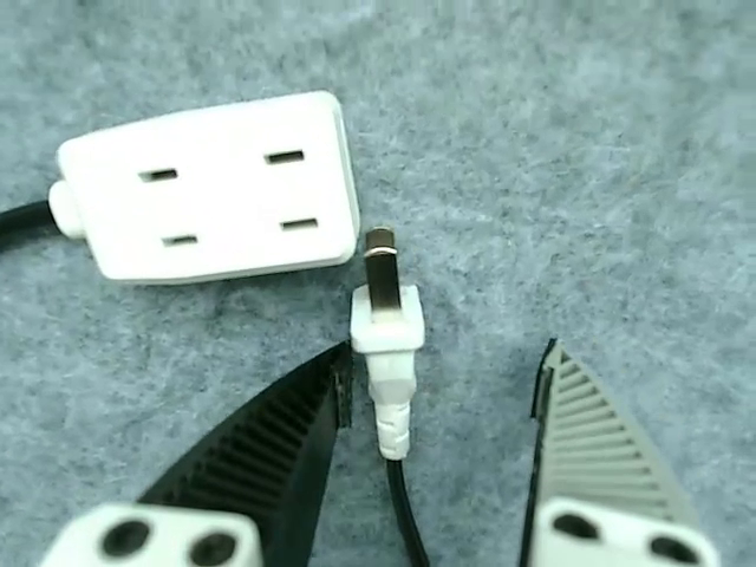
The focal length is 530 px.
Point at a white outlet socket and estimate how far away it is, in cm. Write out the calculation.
Location: (202, 188)
Endpoints: (190, 109), (215, 278)
Span in the image = √((215 − 190)² + (278 − 109)²) = 171 px
Physical span ≈ 3.2 cm
Distance from the camera = focal length × physical span ÷ span in the image = 530 × 3.2 ÷ 171 = 9.9 cm
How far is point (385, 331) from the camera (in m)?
0.112
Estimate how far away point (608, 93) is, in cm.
12.2
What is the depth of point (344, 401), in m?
0.123
